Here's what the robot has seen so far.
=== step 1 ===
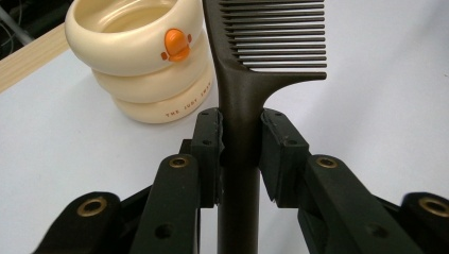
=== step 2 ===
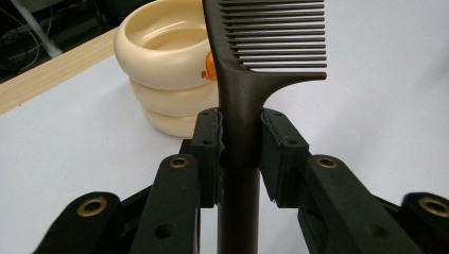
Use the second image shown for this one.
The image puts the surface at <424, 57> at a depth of 0.291 m.
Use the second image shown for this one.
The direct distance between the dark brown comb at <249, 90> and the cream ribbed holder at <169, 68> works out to 0.088 m.
